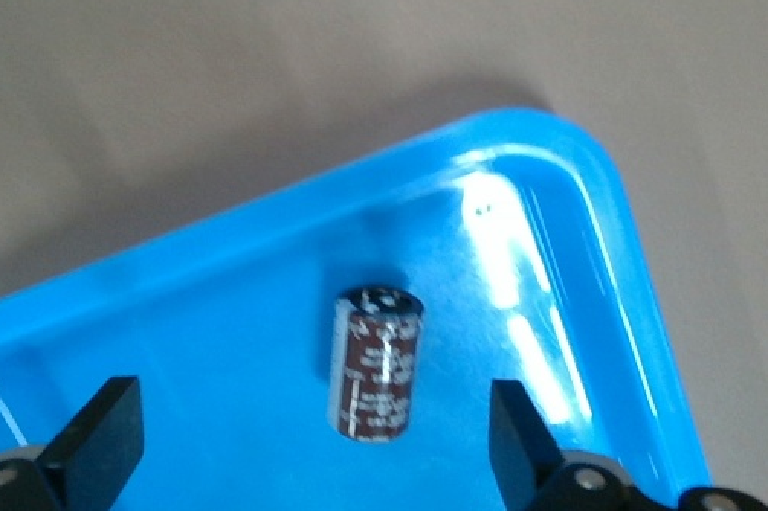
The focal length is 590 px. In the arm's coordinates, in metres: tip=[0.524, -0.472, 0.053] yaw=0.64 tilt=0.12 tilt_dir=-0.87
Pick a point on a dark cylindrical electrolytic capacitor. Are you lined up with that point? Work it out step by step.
Dark cylindrical electrolytic capacitor: at (377, 365)
Where the gripper would land: (324, 323)
Gap right in the image ≈ 0.019 m
Gap up in the image ≈ -0.003 m
Image right, in the arm's axes = (cos(yaw), sin(yaw)) = (cos(0.64), sin(0.64)) = (0.802, 0.597)
Image up, in the arm's axes = (-sin(yaw), cos(yaw)) = (-0.597, 0.802)
Move = gap right × image right + gap up × image up = 0.019 × (0.802, 0.597) + (-0.003) × (-0.597, 0.802) = (0.017, 0.009) m
Target = tip + move = (0.524, -0.472) + (0.017, 0.009) = (0.541, -0.463) m
Length of the move = √(0.017² + 0.009²) = 0.019 m
Lined up (within 0.02 m)? 0.019 < 0.02, so yes
